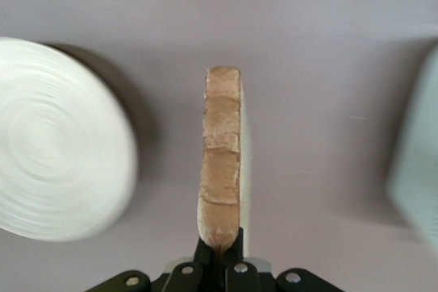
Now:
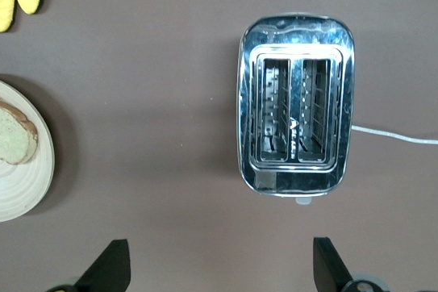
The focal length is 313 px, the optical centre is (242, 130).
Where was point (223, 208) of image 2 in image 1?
[342, 254]
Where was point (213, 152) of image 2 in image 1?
[346, 186]
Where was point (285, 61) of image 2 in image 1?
out of view
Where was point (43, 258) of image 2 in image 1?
[99, 280]
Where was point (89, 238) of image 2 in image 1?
[160, 266]
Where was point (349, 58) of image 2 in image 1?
out of view
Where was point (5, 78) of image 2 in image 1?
[74, 52]
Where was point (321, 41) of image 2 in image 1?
out of view
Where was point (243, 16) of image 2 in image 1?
[437, 7]
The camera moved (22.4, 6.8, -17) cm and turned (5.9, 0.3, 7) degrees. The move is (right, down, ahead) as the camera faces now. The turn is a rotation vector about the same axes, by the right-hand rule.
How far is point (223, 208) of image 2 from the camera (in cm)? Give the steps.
Same point in image 1: (342, 254)
Lens distortion: small
Corrected for the turn = (342, 254) rotated by (-5.9, -0.3, -7) degrees = (362, 279)
Disparity in x = 362 - 223 = 139 px
Pixels from centre = 362 - 242 = 120 px
Depth = (focal length * move right - pixels from centre * move ahead) / disparity = (313 * 22.4 - 120 * (-17)) / 139 = (7011.2 - (-2040)) / 139 = 9051.2 / 139 = 65.1 cm
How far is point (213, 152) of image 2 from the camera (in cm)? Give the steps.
Same point in image 1: (346, 186)
Lens distortion: small
Corrected for the turn = (346, 186) rotated by (-5.9, -0.3, -7) degrees = (355, 206)
Disparity in x = 355 - 213 = 142 px
Pixels from centre = 355 - 242 = 113 px
Depth = (focal length * move right - pixels from centre * move ahead) / disparity = (313 * 22.4 - 113 * (-17)) / 142 = (7011.2 - (-1921)) / 142 = 8932.2 / 142 = 62.9 cm
